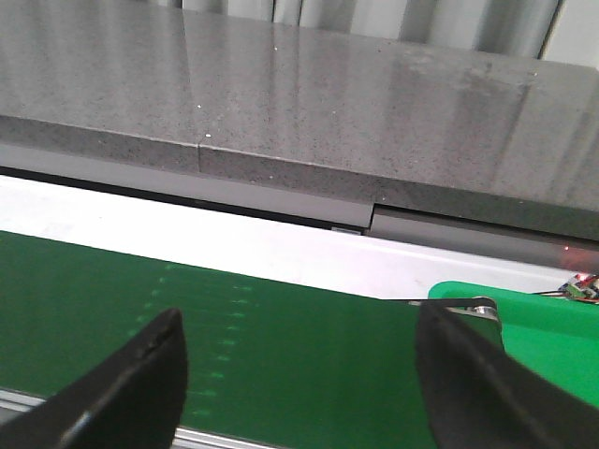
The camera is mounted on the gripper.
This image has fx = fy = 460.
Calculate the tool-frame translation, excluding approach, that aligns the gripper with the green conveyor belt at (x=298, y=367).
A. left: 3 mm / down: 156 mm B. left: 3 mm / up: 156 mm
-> A
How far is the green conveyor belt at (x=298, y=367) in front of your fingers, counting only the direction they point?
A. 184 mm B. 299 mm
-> A
